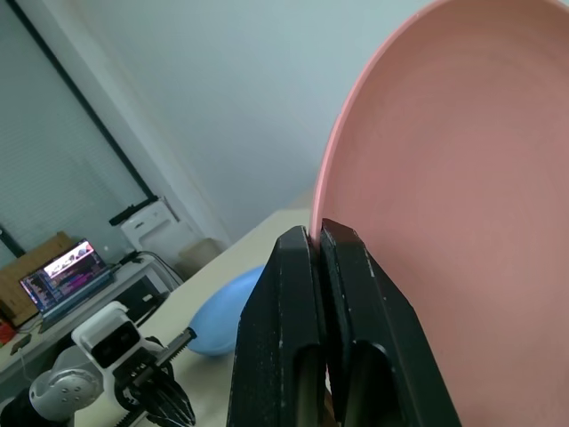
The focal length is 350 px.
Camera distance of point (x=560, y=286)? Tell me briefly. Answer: 0.136 m.
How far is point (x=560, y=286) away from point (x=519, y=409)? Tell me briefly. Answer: Somewhere around 0.050 m.
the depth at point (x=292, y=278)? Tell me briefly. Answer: Roughly 0.068 m.
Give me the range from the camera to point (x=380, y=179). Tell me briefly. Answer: That's 0.120 m.
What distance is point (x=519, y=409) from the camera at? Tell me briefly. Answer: 0.122 m from the camera.
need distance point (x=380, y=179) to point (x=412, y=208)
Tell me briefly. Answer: I'd say 0.017 m.
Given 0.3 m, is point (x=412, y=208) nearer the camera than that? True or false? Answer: True
